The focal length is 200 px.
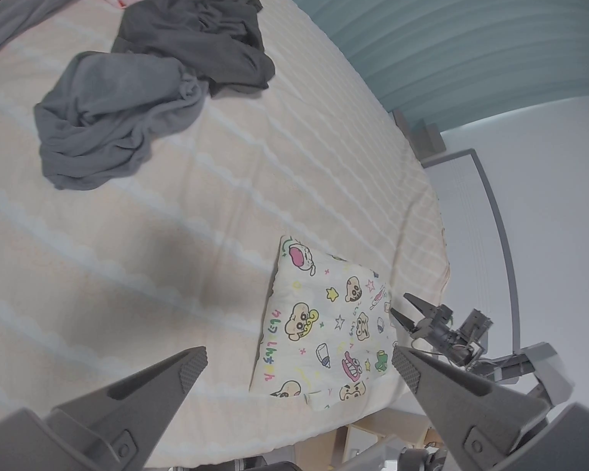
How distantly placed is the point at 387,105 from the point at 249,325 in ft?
5.86

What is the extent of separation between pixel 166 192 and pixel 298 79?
0.43 m

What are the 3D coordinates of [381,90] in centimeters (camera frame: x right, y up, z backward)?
(63.1, 109.1, -122.7)

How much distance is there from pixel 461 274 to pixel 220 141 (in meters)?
1.22

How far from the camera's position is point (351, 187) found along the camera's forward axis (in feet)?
1.49

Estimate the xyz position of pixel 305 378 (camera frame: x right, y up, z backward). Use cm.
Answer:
(1.3, -16.9, -20.1)

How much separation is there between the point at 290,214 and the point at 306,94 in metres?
0.34

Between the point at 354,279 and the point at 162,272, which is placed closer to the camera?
the point at 162,272

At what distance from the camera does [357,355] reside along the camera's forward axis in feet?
0.93

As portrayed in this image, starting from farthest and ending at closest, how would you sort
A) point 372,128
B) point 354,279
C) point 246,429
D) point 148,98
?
1. point 372,128
2. point 354,279
3. point 246,429
4. point 148,98

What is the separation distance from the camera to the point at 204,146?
223mm

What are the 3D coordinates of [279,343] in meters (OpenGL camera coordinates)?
(-0.017, -0.120, -0.203)

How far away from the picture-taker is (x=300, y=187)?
0.33m

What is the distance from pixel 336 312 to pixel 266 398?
0.486ft

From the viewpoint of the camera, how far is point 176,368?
64 millimetres

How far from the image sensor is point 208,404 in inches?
6.09

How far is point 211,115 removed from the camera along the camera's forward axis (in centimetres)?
23.6

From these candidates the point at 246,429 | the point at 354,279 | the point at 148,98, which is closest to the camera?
the point at 148,98

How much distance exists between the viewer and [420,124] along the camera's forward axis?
54.73 inches

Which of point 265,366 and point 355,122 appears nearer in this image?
point 265,366

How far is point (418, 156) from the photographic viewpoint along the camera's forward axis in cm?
136.2

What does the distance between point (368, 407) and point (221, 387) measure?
1.259 feet

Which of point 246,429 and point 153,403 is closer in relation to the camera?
point 153,403
